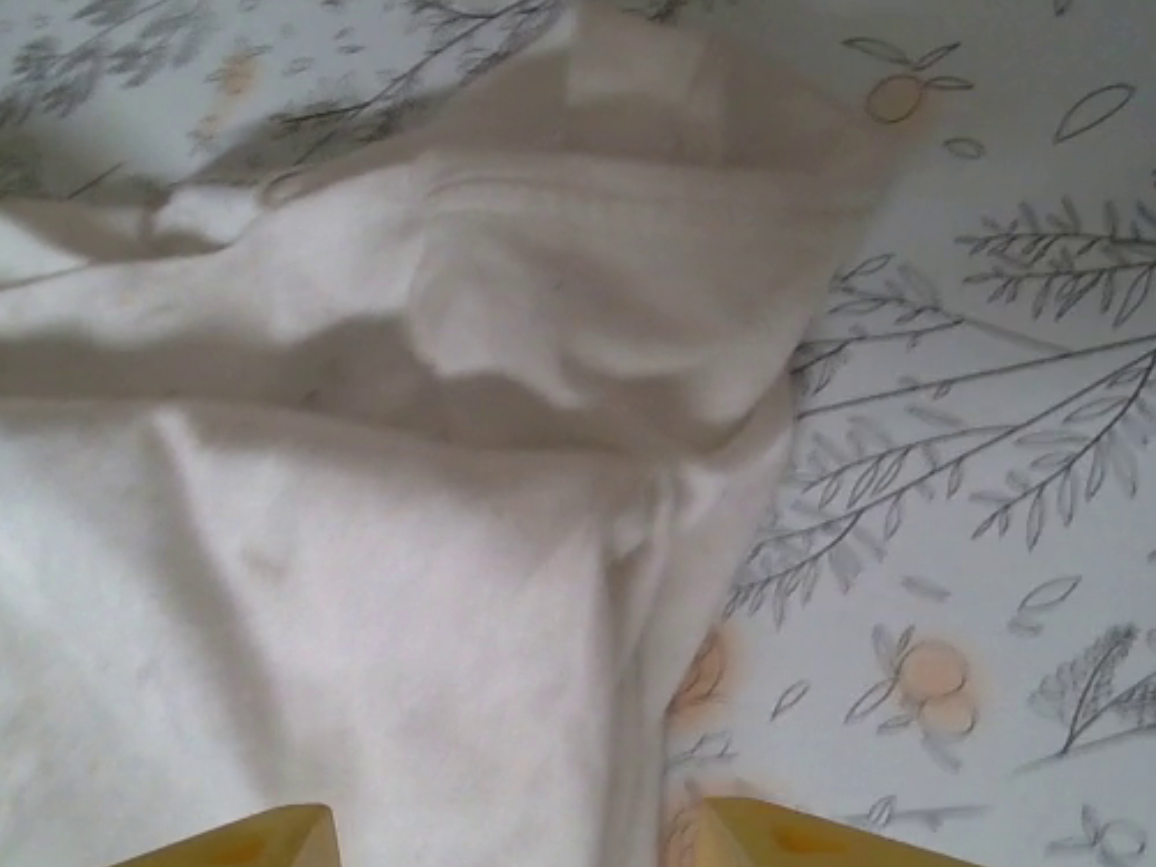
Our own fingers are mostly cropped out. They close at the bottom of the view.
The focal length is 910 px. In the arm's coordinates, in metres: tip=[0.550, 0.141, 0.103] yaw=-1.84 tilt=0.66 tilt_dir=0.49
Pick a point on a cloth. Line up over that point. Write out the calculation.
Cloth: at (343, 488)
Going straight down, the gripper lands at: (727, 693)
Error right in the image ≈ -0.056 m
Error up in the image ≈ 0.040 m
Image right, in the arm's axes = (cos(yaw), sin(yaw)) = (cos(-1.84), sin(-1.84)) = (-0.266, -0.964)
Image up, in the arm's axes = (-sin(yaw), cos(yaw)) = (0.964, -0.266)
Move = error right × image right + error up × image up = -0.056 × (-0.266, -0.964) + 0.040 × (0.964, -0.266) = (0.053, 0.043) m
Goal = tip + move = (0.550, 0.141) + (0.053, 0.043) = (0.603, 0.184) m
Distance to move = √(0.053² + 0.043²) = 0.068 m
Lined up before the move (within 0.02 m)? 0.068 ≥ 0.02, so no
